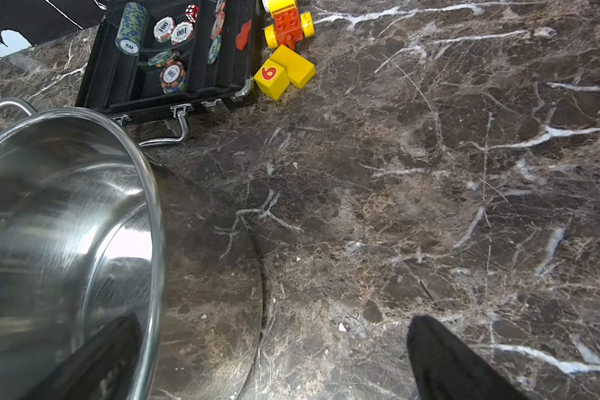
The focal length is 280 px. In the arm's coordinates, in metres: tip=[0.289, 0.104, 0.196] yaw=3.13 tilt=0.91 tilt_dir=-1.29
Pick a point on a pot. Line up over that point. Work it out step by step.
Pot: at (63, 238)
Spot straight below the gripper: (340, 306)
Gap right in the image ≈ -0.283 m
Gap up in the image ≈ 0.058 m
Image right, in the arm's axes = (cos(yaw), sin(yaw)) = (cos(3.13), sin(3.13)) = (-1.000, 0.012)
Image up, in the arm's axes = (-sin(yaw), cos(yaw)) = (-0.012, -1.000)
Move = gap right × image right + gap up × image up = -0.283 × (-1.000, 0.012) + 0.058 × (-0.012, -1.000) = (0.282, -0.061) m
New position = tip + move = (0.289, 0.104) + (0.282, -0.061) = (0.571, 0.043) m
Length of the move = √(0.282² + (-0.061)²) = 0.289 m
Lined up to begin with (within 0.02 m)? 0.289 ≥ 0.02, so no
